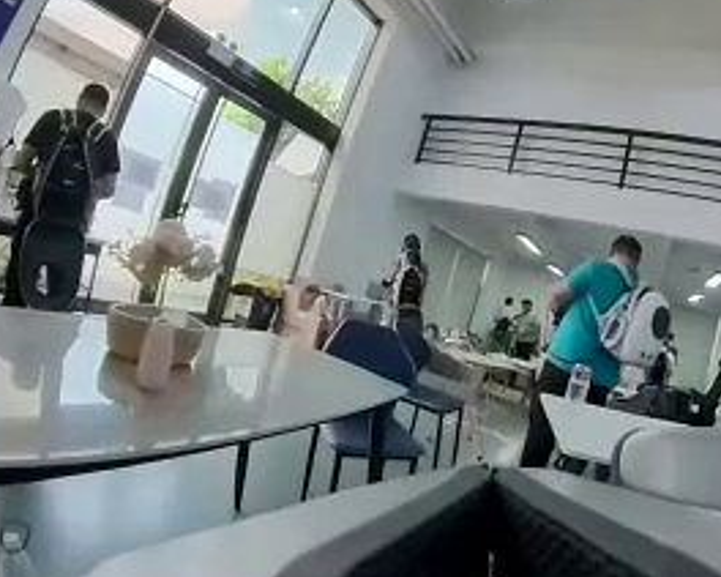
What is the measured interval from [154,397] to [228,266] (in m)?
4.38

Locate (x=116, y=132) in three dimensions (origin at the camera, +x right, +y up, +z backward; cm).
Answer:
(-230.4, 136.1, -362.5)

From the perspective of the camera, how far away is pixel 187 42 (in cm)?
380.0

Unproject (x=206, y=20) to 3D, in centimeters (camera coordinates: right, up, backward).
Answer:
(-173.1, 268.1, -388.7)

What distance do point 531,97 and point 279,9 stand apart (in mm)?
3634

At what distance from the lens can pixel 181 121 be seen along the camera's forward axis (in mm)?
4114

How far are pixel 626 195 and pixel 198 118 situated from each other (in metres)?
5.04

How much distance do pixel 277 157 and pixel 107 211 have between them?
2088mm

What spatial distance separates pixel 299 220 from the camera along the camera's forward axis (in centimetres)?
561.9

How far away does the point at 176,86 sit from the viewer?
3954mm

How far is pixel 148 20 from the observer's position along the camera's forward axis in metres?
3.44

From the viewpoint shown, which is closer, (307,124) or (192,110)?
(192,110)

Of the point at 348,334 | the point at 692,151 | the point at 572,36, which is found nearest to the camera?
the point at 348,334

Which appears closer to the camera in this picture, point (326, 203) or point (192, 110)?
point (192, 110)

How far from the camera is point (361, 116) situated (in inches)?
215.77

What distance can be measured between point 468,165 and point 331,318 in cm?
300.5

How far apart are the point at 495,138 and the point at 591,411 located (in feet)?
16.55

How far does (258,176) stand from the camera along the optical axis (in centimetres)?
494.8

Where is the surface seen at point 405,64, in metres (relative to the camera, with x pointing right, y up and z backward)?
(0.547, 3.407, -5.805)

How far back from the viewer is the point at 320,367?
1.35m

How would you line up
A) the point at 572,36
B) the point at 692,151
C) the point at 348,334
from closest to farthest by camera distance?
the point at 348,334, the point at 692,151, the point at 572,36

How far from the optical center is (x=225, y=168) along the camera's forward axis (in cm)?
463.8

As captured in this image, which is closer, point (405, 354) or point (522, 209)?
point (405, 354)
